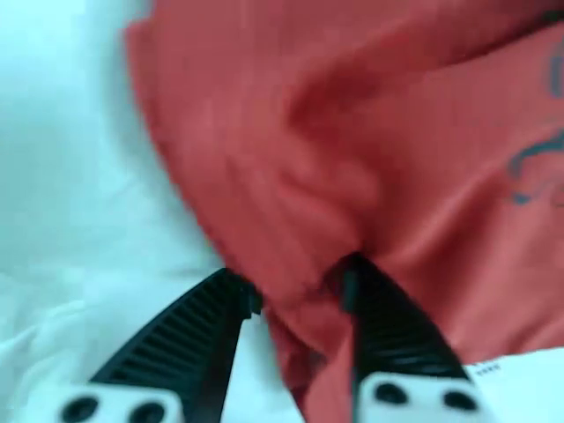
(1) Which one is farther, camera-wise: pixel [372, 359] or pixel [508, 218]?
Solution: pixel [508, 218]
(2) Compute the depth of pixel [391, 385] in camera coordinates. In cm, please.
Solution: roughly 7.7 cm
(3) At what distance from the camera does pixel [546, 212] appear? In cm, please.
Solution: roughly 12.8 cm
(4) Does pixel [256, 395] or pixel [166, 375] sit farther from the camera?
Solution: pixel [256, 395]
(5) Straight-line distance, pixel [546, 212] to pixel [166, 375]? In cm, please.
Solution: roughly 12.3 cm
